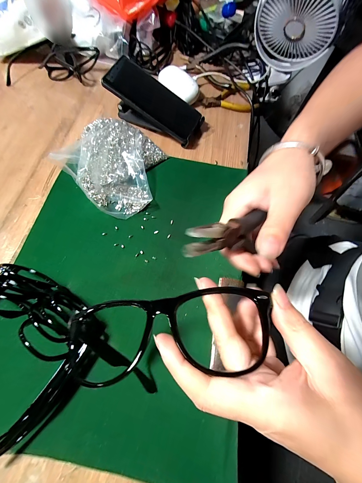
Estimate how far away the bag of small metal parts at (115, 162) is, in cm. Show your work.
Edge pixels: (83, 129), (151, 201)
Physical span across the view: about 16.2 cm
Apparent span = sqrt((151 - 83)^2 + (201 - 129)^2) = 99 px
Focal length: about 210 px
Distance = focal length * physical span / apparent span = 210 * 16.2 / 99 = 34.4 cm
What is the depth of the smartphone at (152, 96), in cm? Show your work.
Edge pixels: (109, 69), (195, 135)
Physical span across the view: about 19.5 cm
Apparent span = sqrt((195 - 109)^2 + (135 - 69)^2) = 108 px
Distance = focal length * physical span / apparent span = 210 * 19.5 / 108 = 37.9 cm
